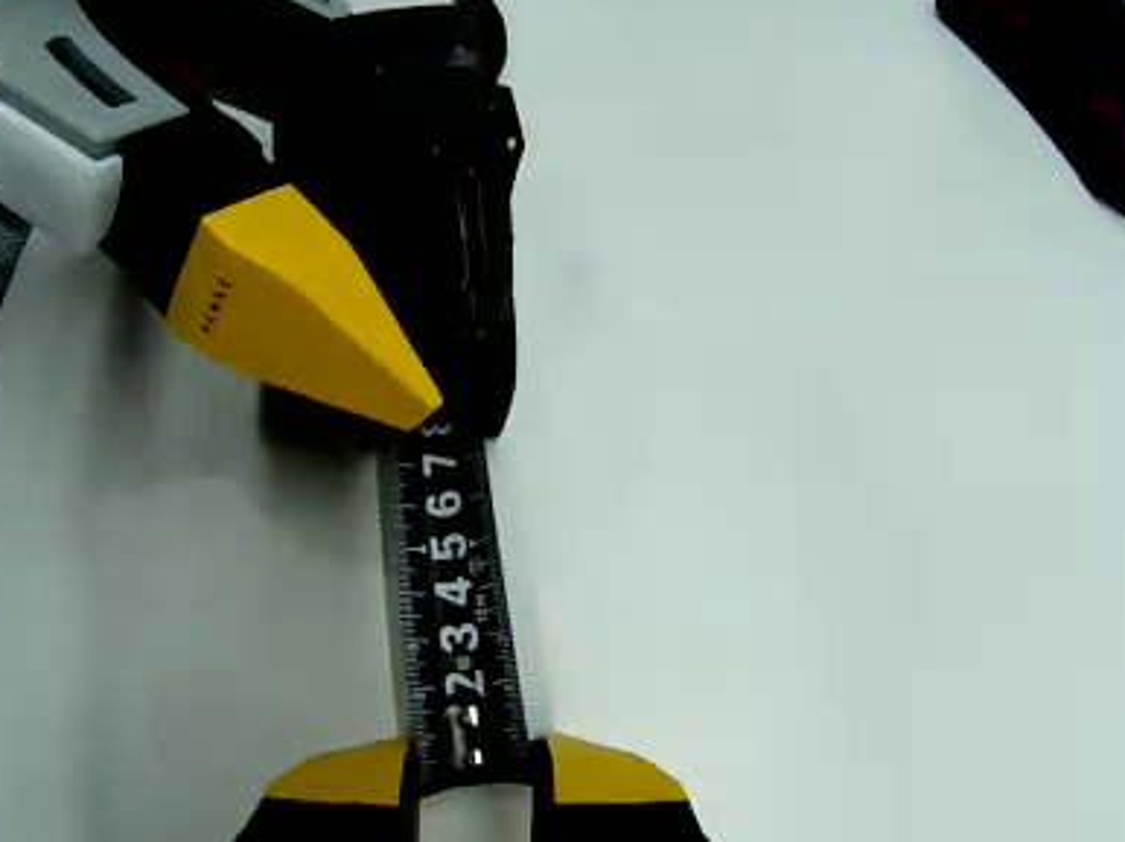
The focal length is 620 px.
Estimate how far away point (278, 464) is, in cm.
15.2
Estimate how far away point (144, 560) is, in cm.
14.3
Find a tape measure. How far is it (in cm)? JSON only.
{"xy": [453, 636], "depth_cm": 11.2}
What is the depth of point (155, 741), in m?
0.124
